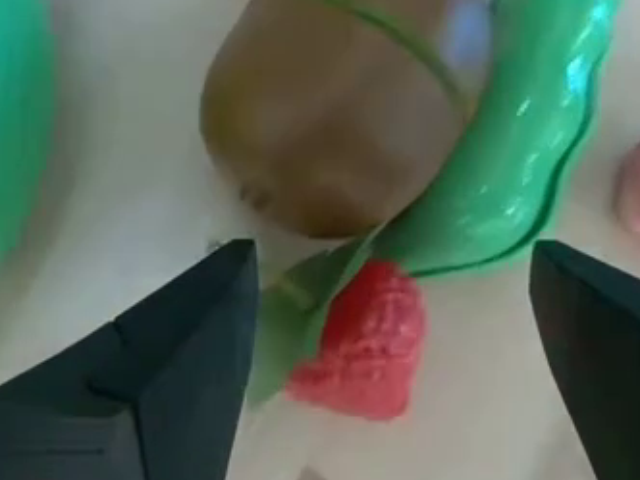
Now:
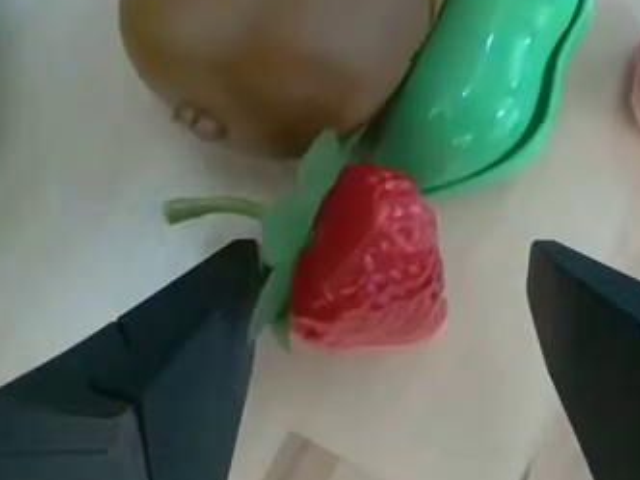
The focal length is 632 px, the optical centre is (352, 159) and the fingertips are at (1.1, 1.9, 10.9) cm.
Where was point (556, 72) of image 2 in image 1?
[559, 183]
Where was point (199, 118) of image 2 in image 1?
[263, 200]
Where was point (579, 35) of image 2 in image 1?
[581, 154]
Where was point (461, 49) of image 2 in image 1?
[483, 154]
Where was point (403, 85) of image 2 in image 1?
[430, 179]
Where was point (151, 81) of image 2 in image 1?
[220, 161]
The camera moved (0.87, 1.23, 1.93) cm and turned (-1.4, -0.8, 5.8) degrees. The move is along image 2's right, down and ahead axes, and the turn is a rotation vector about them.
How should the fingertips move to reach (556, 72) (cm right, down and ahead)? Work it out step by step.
Same point in image 1: (559, 183)
Lens distortion: small
Corrected for the turn = (559, 183) rotated by (1.4, 0.8, -5.8) degrees = (569, 146)
Parallax in y = 146 − 72 = 74 px
Pixels from centre = 146 − 159 = -13 px
Depth = (focal length × move down − pixels from centre × move ahead) ÷ parallax = (632 × 1.23 − (-13) × 1.93) ÷ 74 = (777.36 − (-25.09)) ÷ 74 = 802.45 ÷ 74 = 10.8 cm
Right of the camera = (x − centre x) × depth ÷ focal length = (556 − 352) × 10.8 ÷ 632 = 3.5 cm
Down from the camera = (y − centre y) × depth ÷ focal length = (72 − 159) × 10.8 ÷ 632 = -1.5 cm
Offset = (right, down, depth) − fingertips = (3.5, -1.5, 10.8) − (1.1, 1.9, 10.9) = (2.4, -3.4, -0.1) cm
Between the fingers? no
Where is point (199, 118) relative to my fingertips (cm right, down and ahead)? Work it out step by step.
Same point in image 1: (263, 200)
Lens distortion: small
Corrected for the turn = (263, 200) rotated by (1.4, 0.8, -5.8) degrees = (276, 193)
Parallax in x = 276 − 199 = 77 px
Pixels from centre = 276 − 352 = -76 px
Depth = (focal length × move right − pixels from centre × move ahead) ÷ parallax = (632 × 0.87 − (-76) × 1.93) ÷ 77 = (549.84 − (-146.68)) ÷ 77 = 696.52 ÷ 77 = 9.0 cm
Right of the camera = (x − centre x) × depth ÷ focal length = (199 − 352) × 9.0 ÷ 632 = -2.2 cm
Down from the camera = (y − centre y) × depth ÷ focal length = (118 − 159) × 9.0 ÷ 632 = -0.6 cm
Offset = (right, down, depth) − fingertips = (-2.2, -0.6, 9.0) − (1.1, 1.9, 10.9) = (-3.3, -2.5, -1.9) cm
Between the fingers? no
